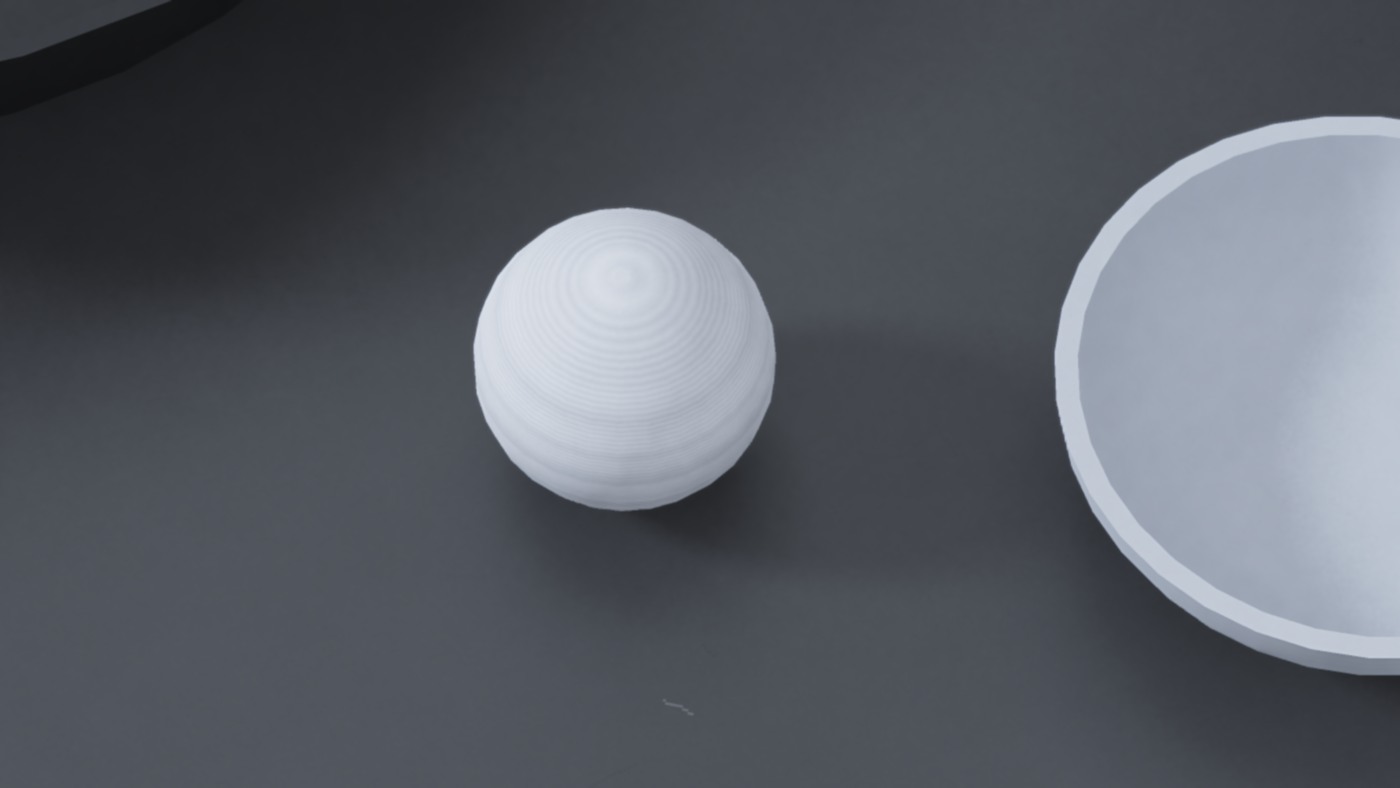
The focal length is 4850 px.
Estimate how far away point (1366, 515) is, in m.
0.65
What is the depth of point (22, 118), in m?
0.69
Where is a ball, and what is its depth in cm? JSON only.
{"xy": [624, 359], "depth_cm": 62.0}
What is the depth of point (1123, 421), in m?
0.65
